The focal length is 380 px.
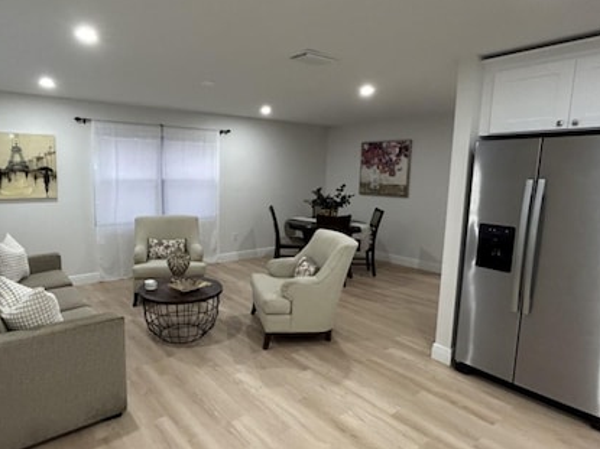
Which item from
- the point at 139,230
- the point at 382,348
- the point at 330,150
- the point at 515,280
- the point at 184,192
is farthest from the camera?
the point at 330,150

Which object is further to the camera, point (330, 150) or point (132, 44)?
point (330, 150)

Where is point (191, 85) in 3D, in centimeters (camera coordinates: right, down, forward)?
(-115, -145, 375)

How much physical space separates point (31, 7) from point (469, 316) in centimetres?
357

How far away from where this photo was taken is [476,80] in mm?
3030

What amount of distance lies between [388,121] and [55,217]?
5303 millimetres

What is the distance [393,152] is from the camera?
21.5 feet

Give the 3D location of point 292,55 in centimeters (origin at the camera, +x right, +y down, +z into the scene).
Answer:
(-8, -129, 287)

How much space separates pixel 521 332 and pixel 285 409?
1.72 m

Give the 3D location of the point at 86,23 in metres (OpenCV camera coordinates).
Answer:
(-1.30, -1.22, 2.07)

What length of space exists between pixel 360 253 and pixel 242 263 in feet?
6.55

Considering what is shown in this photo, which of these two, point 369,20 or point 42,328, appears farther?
point 369,20

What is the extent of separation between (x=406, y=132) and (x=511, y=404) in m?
4.46

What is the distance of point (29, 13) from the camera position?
188 cm

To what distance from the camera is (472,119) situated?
10.0ft

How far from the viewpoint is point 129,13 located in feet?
6.51

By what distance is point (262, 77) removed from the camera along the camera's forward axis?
3.50 metres

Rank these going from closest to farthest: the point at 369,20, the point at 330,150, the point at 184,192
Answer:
1. the point at 369,20
2. the point at 184,192
3. the point at 330,150

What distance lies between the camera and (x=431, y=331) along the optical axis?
3.95 metres

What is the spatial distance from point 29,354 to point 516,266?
310 cm

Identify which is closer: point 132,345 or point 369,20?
point 369,20

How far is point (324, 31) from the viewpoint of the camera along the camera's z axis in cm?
240

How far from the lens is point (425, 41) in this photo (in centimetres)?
266
